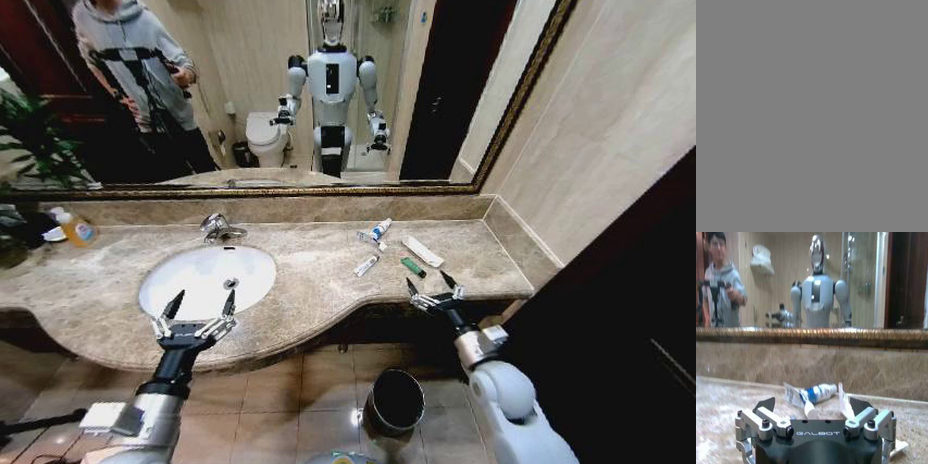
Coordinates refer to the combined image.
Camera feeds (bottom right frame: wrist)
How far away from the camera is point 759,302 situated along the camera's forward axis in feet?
8.863

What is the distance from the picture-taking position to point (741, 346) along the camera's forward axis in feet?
2.144

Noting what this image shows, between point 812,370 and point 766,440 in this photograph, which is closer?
point 766,440

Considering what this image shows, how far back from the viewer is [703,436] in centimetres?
35.2

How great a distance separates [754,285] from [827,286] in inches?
66.37

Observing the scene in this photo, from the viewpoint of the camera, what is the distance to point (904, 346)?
1.735 feet

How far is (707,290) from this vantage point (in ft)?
5.054

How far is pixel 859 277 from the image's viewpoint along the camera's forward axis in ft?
8.208

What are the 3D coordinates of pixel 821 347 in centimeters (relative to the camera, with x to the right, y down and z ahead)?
(3.6, -0.2, 58.4)

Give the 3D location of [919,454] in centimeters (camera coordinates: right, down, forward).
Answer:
(21.9, 16.3, 32.5)

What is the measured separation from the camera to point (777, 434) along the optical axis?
4.85 inches

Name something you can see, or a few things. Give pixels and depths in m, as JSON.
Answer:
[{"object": "blue-capped tube", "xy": [810, 394], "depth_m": 0.488}]

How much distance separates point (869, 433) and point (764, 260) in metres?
2.722

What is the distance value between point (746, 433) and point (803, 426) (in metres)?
0.064

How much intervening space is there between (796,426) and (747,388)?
1.758 ft

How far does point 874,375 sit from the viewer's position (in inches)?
21.82

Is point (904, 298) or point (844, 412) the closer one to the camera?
point (844, 412)
